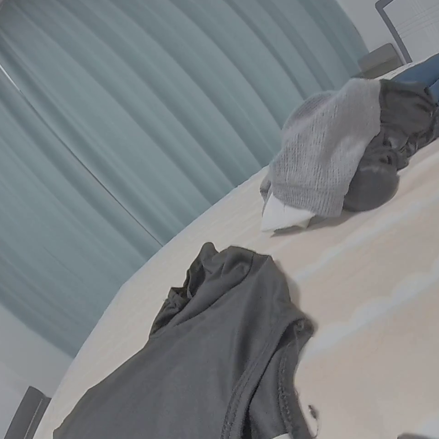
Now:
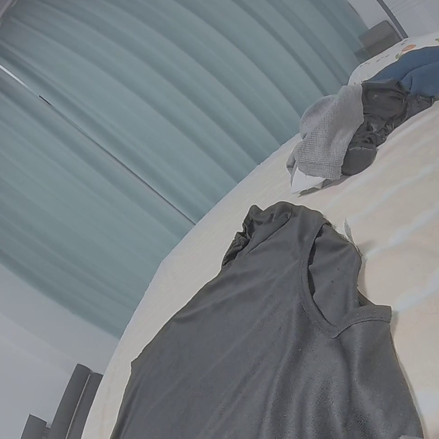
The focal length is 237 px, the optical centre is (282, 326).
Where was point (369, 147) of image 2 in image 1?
[389, 169]
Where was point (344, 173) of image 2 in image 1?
[347, 207]
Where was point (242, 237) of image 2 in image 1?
[178, 296]
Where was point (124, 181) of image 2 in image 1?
[92, 192]
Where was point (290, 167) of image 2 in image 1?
[264, 192]
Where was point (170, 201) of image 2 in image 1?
[138, 219]
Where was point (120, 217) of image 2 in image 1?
[85, 232]
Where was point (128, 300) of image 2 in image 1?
[88, 321]
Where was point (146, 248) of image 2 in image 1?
[109, 268]
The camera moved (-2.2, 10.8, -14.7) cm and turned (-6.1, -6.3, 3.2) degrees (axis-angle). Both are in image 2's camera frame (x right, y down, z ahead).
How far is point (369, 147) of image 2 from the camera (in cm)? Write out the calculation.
In image 1: (389, 169)
Lens distortion: too large to triangulate
Depth by eye ≈ 32.3 cm
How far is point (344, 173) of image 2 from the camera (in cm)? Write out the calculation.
In image 1: (347, 207)
Lens distortion: too large to triangulate
Depth by eye ≈ 34.4 cm
